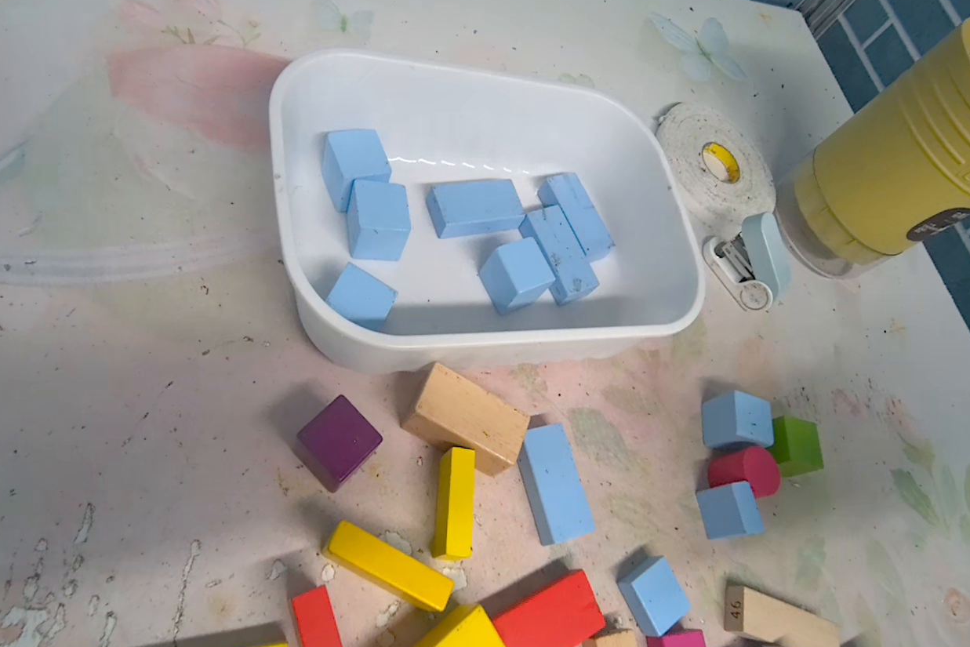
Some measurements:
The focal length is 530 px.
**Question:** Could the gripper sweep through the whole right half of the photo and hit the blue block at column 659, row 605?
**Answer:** Yes.

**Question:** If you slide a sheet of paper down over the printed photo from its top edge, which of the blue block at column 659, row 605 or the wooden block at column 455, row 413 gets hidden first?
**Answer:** The wooden block.

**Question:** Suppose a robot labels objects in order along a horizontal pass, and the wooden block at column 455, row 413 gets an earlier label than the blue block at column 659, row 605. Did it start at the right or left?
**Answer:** Left.

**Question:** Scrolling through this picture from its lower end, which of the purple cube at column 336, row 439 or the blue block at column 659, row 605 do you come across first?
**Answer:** The blue block.

